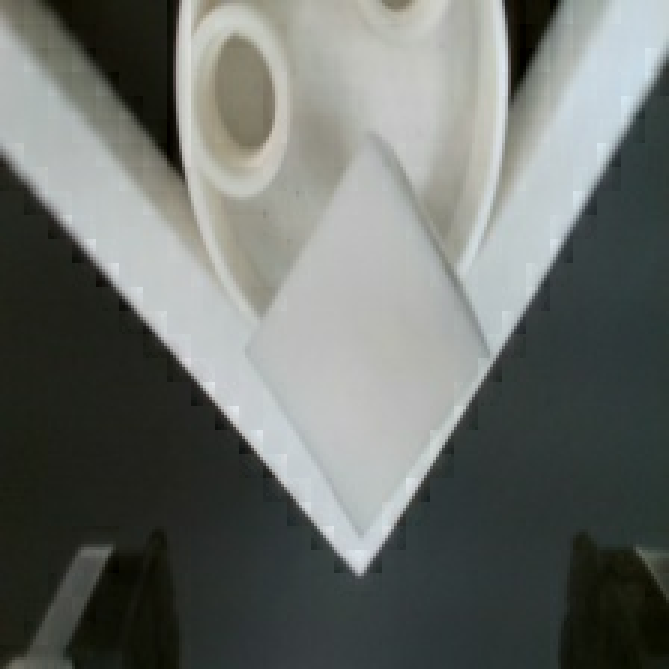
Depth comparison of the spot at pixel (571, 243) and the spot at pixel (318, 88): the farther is the spot at pixel (571, 243).
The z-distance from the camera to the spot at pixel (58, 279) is 18.3 cm.
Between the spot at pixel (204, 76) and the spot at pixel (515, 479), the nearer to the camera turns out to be the spot at pixel (204, 76).
